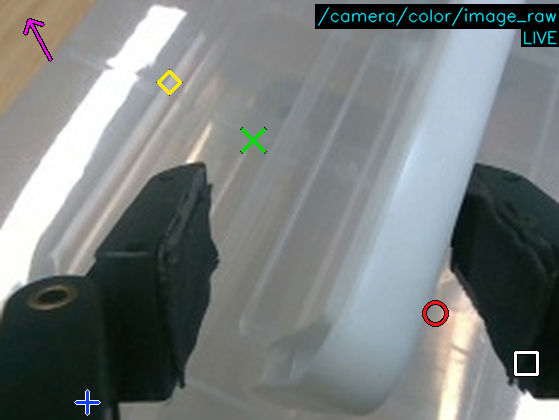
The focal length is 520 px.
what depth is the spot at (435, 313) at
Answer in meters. About 0.300 m.
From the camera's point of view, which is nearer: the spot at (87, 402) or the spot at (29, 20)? The spot at (87, 402).
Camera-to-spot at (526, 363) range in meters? About 0.083 m.
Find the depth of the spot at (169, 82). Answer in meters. About 0.360 m.
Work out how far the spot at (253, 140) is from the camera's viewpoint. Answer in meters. About 0.343 m.
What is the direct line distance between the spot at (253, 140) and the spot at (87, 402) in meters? About 0.294 m.
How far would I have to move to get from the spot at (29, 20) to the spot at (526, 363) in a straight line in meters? About 0.399 m.
